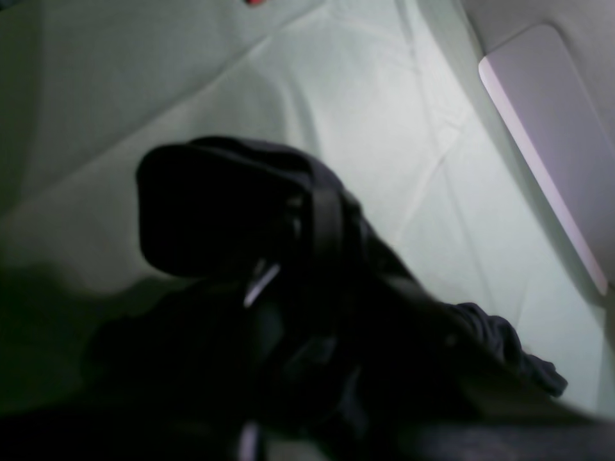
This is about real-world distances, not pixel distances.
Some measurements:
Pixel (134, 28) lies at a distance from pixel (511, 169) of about 0.566 m.
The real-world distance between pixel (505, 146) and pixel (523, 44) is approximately 0.160 m.
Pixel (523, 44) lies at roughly 0.551 m from the camera.
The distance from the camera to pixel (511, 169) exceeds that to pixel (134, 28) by 0.304 m.
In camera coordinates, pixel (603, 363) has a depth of 0.625 m.
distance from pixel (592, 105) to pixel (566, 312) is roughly 0.344 m
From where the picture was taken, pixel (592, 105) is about 0.549 m away.
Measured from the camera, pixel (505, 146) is 0.580 m away.
